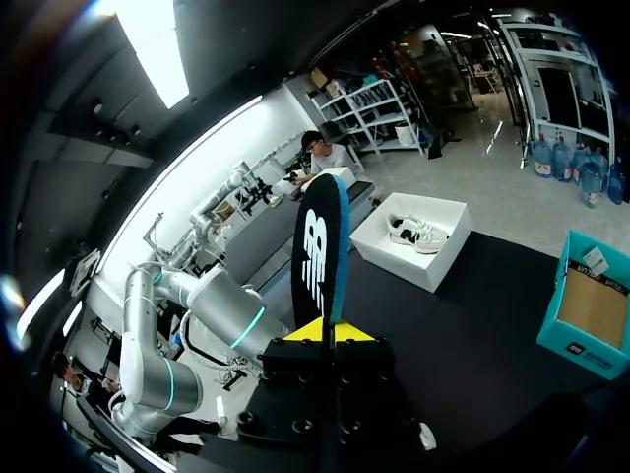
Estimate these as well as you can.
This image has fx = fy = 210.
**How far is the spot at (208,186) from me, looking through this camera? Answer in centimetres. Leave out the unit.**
376.3

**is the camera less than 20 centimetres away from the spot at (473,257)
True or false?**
False.

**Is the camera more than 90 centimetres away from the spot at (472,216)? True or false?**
True.

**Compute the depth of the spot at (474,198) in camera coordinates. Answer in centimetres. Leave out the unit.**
179.4

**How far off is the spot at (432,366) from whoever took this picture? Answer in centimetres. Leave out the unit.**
44.5

